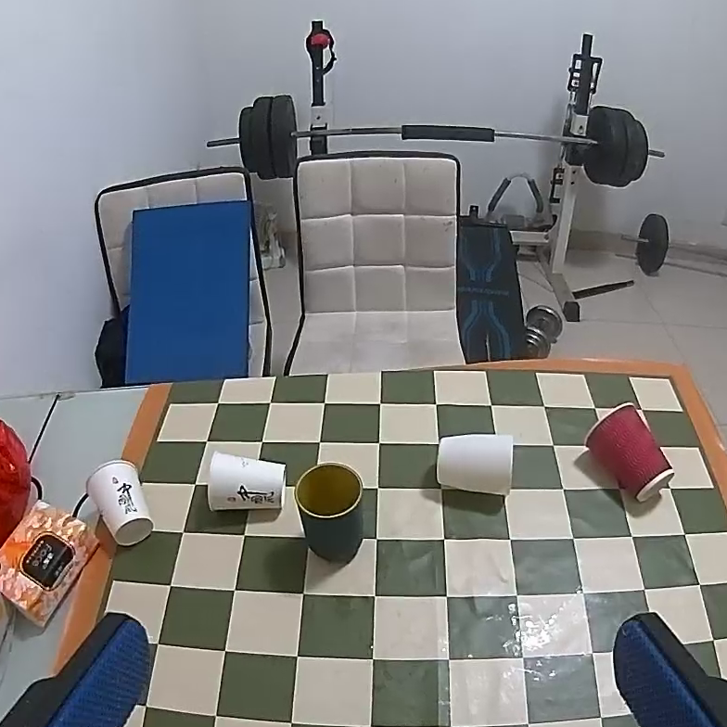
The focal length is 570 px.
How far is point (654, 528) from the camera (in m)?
0.649
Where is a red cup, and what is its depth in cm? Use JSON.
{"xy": [618, 442], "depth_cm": 66.1}
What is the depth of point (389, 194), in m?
1.230
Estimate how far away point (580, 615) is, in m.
0.580
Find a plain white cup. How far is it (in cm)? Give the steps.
Position in the image: (469, 463)
Edges: (437, 462), (512, 464)
Size in pixels = sqrt((512 - 437)**2 + (464 - 462)**2) = 75 px
Real size ~ 8.8 cm
Depth = focal length * real size / size in pixels = 570 * 8.8 / 75 = 66.9 cm
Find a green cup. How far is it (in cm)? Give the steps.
Position in the image: (330, 492)
Edges: (328, 463), (330, 561)
Size in pixels = sqrt((330 - 328)**2 + (561 - 463)**2) = 98 px
Real size ~ 10.8 cm
Depth = focal length * real size / size in pixels = 570 * 10.8 / 98 = 62.8 cm
